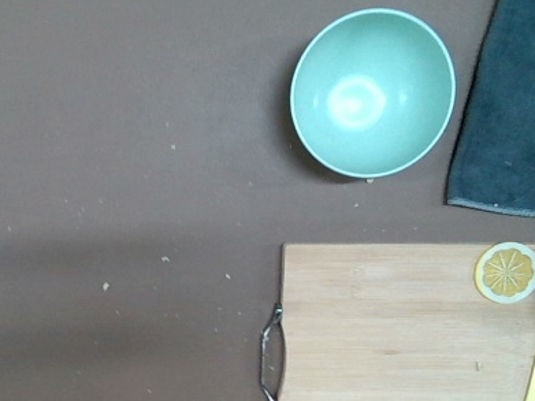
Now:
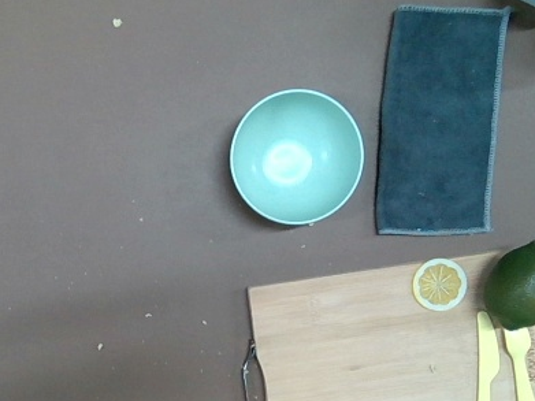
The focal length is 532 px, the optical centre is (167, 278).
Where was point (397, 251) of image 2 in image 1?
[465, 226]
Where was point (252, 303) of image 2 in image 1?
[286, 262]
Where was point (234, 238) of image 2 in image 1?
[278, 184]
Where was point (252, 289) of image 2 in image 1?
[289, 246]
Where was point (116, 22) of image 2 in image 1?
out of view
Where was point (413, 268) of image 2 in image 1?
[481, 250]
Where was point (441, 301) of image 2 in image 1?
[505, 292]
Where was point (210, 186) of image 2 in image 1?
[259, 118]
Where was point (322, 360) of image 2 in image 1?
[354, 338]
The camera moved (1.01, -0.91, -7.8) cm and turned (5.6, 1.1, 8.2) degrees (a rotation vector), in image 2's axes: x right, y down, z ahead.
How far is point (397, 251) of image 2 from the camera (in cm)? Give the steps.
Same point in image 1: (465, 226)
Lens distortion: small
With the camera's turn undone = (465, 226) rotated by (-5.6, -1.1, -8.2) degrees = (443, 238)
Parallax in x = 443 - 397 = 46 px
Pixels from centre = 443 - 167 = 276 px
Depth = (focal length * move right - pixels from centre * move ahead) / parallax = (532 * 1.01 - 276 * (-7.8)) / 46 = (537.32 - (-2152.8)) / 46 = 2690.12 / 46 = 58.5 cm
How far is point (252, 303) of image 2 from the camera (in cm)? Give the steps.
Same point in image 1: (286, 262)
Lens distortion: small
With the camera's turn undone = (286, 262) rotated by (-5.6, -1.1, -8.2) degrees = (276, 298)
Parallax in x = 276 - 252 = 24 px
Pixels from centre = 276 - 167 = 109 px
Depth = (focal length * move right - pixels from centre * move ahead) / parallax = (532 * 1.01 - 109 * (-7.8)) / 24 = (537.32 - (-850.2)) / 24 = 1387.52 / 24 = 57.8 cm
